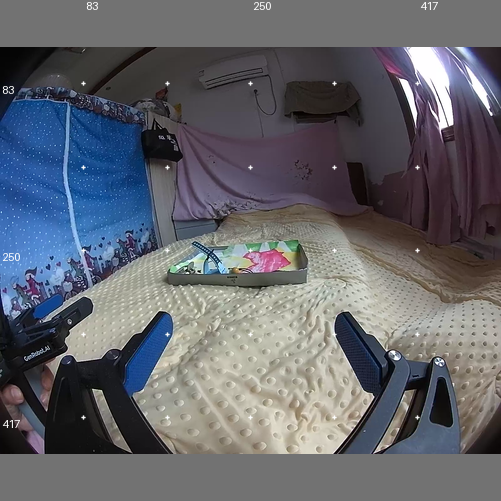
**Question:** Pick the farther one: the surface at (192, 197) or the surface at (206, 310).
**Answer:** surface at (192, 197)

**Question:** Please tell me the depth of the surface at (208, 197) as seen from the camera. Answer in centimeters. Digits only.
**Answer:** 166

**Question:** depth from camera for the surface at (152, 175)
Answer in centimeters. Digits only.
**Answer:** 139

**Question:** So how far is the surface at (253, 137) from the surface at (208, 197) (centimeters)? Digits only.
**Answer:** 83

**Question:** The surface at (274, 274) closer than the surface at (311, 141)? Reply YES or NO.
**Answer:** YES.

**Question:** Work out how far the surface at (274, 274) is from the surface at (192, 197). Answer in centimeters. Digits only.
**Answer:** 152

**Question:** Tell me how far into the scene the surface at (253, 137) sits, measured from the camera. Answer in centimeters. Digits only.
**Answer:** 174

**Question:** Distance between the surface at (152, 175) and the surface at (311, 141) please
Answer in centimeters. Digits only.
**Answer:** 155

